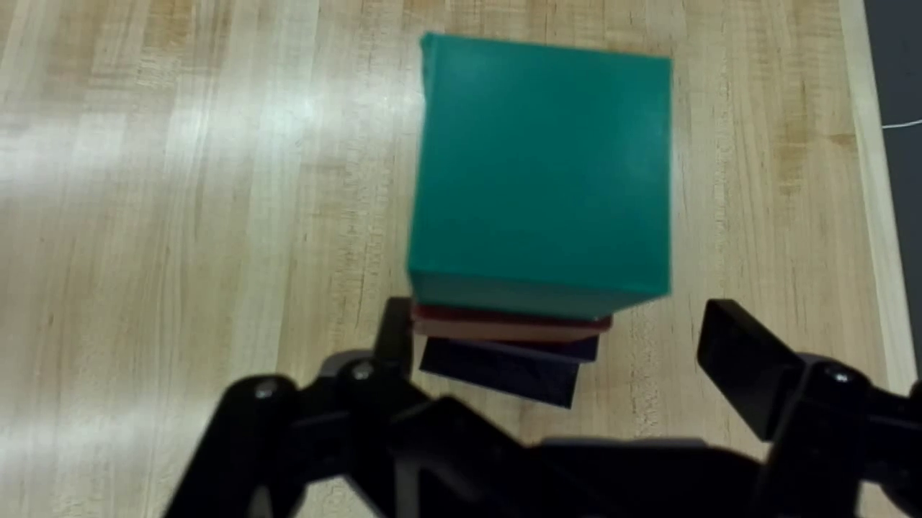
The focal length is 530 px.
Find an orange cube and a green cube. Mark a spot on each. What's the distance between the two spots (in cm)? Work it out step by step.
Orange cube: at (503, 329), depth ~ 14.4 cm
Green cube: at (541, 166), depth ~ 9.2 cm
Gap across the image ~ 3.5 cm
Depth gap = 14.4 - 9.2 = 5.2 cm
Distance = sqrt(gap across the image**2 + depth gap**2) = sqrt(3.5**2 + 5.2**2) = 6.3 cm
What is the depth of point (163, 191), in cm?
30.5
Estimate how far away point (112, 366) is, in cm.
28.4
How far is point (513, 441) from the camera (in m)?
0.087
